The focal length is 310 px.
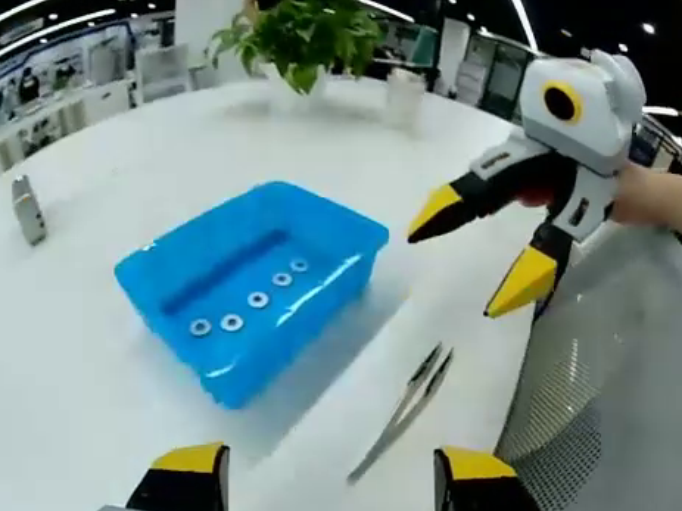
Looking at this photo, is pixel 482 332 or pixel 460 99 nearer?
pixel 482 332

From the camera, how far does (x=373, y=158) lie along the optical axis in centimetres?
49.4

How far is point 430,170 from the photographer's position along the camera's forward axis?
0.49m

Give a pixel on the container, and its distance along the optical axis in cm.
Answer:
(164,261), 20.0 cm

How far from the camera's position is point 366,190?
395 millimetres

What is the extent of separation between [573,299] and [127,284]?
383mm

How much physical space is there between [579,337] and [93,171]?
705mm

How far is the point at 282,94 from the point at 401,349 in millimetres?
724

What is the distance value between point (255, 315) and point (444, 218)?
14.9cm

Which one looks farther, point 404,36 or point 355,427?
point 404,36

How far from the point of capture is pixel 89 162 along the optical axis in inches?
17.05

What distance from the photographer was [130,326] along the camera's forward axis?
193mm

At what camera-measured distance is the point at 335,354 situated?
0.20 metres

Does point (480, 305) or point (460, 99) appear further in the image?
point (460, 99)

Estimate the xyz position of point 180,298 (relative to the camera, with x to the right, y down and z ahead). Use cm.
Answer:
(-12.4, 3.0, 21.5)

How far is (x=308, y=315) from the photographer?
18.4 centimetres

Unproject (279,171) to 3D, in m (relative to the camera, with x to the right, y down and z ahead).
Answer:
(-0.084, -0.117, 0.411)

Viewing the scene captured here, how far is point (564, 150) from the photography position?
0.536 feet

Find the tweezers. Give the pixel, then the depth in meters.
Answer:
(405, 408), 0.176 meters
